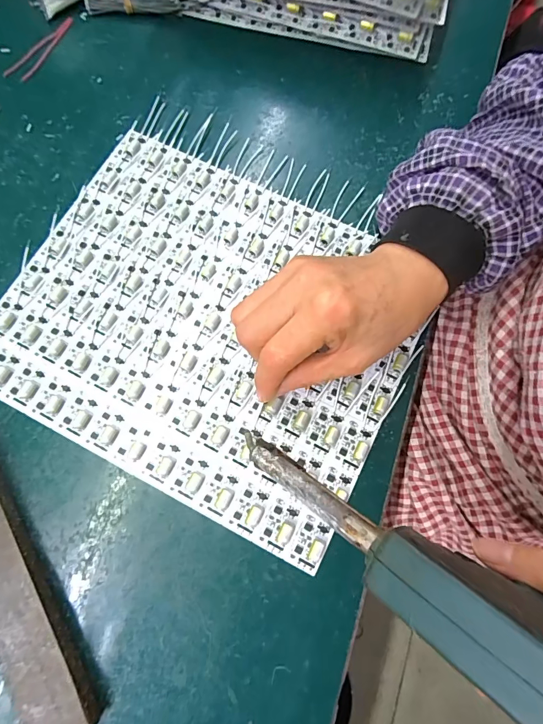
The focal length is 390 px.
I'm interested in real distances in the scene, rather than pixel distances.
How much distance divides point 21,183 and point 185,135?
142mm

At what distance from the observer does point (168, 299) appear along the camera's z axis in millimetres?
288

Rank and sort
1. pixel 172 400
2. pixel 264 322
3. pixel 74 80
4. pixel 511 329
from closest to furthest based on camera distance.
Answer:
pixel 264 322 < pixel 172 400 < pixel 511 329 < pixel 74 80

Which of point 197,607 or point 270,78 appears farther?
point 270,78

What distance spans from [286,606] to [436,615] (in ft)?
0.408

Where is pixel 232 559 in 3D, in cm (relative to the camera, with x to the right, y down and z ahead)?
(-2.6, 12.7, 24.4)

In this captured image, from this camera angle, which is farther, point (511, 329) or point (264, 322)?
point (511, 329)

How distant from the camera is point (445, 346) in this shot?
328mm

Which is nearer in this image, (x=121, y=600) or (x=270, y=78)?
(x=121, y=600)

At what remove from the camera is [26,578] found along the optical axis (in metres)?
0.221

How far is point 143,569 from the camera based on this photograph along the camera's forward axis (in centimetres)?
23.9

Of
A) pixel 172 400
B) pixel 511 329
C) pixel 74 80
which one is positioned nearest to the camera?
pixel 172 400

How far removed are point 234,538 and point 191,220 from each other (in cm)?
24.0

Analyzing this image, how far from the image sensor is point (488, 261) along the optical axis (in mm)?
253

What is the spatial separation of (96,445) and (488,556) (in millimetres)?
239

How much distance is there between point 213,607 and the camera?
0.236 m

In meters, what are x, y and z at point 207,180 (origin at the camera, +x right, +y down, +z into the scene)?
(-0.053, -0.149, 0.319)

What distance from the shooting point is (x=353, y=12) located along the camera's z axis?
345 mm

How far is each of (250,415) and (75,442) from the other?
0.398ft

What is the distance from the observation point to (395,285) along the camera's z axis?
0.221 metres

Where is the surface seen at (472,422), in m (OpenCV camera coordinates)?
(0.160, 0.049, 0.316)

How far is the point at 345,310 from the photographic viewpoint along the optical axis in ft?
0.651

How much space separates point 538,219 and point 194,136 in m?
0.267
